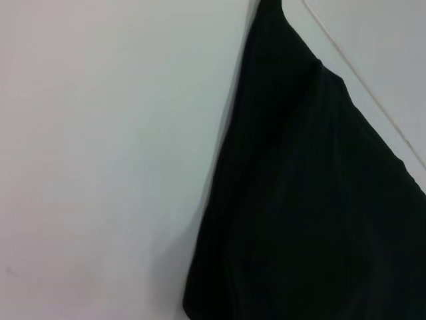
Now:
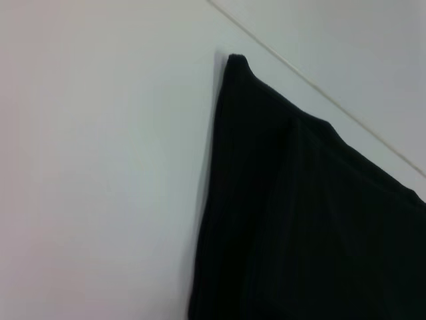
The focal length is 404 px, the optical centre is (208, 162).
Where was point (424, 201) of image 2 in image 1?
[409, 174]
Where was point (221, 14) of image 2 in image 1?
out of view
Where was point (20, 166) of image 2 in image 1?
[67, 48]
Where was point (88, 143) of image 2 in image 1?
[129, 42]
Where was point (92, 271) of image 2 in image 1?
[124, 164]
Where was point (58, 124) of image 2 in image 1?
[105, 17]
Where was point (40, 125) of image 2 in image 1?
[89, 13]
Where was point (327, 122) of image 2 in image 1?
[341, 79]
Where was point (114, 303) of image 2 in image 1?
[139, 197]
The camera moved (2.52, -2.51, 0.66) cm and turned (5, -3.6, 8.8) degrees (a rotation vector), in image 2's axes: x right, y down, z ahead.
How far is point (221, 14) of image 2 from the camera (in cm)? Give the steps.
Match in image 1: out of view, so can't triangulate
Estimated depth ≈ 29.8 cm
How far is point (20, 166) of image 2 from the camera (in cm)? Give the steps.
Match in image 1: (67, 48)
Lens distortion: small
Corrected for the turn = (67, 48) rotated by (-5, 3.6, -8.8) degrees = (85, 107)
Shift in x = 85 − 20 = 65 px
Pixels from centre = 85 − 208 = -123 px
Depth = (focal length × move right − pixels from centre × move ahead) / shift = (404 × 2.52 − (-123) × 0.66) / 65 = (1018.08 − (-81.18)) / 65 = 1099.26 / 65 = 16.9 cm
